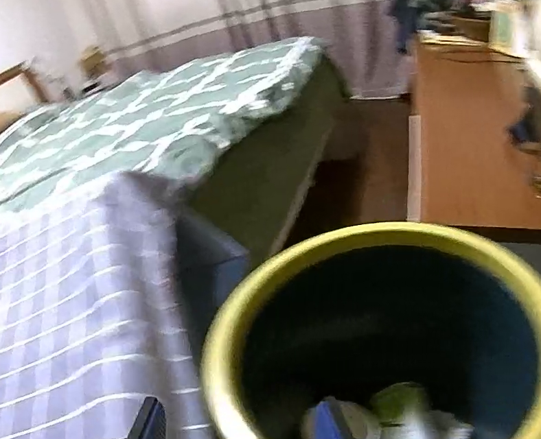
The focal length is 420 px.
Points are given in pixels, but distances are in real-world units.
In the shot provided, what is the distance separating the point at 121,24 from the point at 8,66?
95.3 cm

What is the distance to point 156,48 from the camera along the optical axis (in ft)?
10.137

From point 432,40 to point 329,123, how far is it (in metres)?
0.600

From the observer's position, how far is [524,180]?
0.589 metres

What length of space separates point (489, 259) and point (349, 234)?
116 millimetres

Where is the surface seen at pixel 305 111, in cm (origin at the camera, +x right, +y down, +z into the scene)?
(13.9, -42.2, 159.8)

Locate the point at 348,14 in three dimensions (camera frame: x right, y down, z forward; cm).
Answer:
(53.3, -140.2, 258.0)

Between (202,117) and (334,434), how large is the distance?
110.2cm

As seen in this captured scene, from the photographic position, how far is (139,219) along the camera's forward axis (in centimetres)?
36.5

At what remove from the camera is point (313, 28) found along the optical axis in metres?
2.700

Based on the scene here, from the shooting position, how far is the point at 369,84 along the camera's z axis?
9.132ft

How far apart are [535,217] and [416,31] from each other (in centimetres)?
164.3

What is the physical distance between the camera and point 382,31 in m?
2.566

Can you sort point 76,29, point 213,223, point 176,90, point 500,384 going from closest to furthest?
1. point 500,384
2. point 213,223
3. point 176,90
4. point 76,29

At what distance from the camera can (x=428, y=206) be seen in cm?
58.8

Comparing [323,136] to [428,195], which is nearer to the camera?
[428,195]

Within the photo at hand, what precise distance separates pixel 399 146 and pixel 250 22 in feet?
4.659

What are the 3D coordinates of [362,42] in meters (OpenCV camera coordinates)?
(0.624, -1.224, 2.647)

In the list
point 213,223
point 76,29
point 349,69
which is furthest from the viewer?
point 76,29

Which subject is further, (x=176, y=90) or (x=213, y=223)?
(x=176, y=90)

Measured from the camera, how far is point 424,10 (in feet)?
5.857

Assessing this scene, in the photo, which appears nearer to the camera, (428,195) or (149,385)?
(149,385)

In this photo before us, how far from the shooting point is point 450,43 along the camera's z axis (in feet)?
4.896
